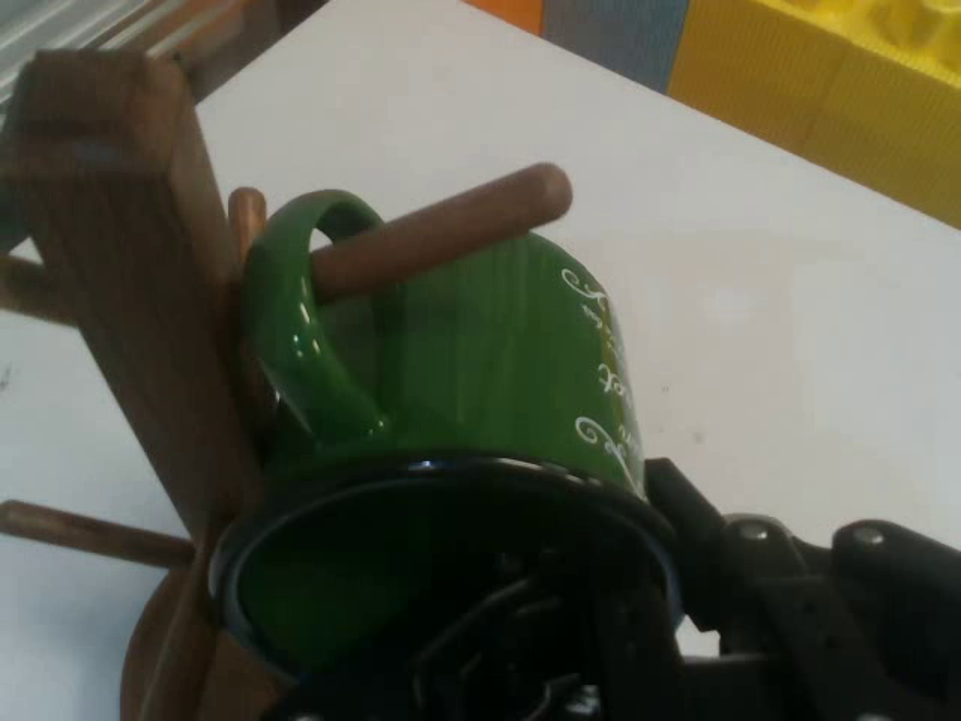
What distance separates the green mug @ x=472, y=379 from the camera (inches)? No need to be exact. 6 inches
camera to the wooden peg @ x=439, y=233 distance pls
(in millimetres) 141 millimetres
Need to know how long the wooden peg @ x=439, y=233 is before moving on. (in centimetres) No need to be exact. 4 centimetres
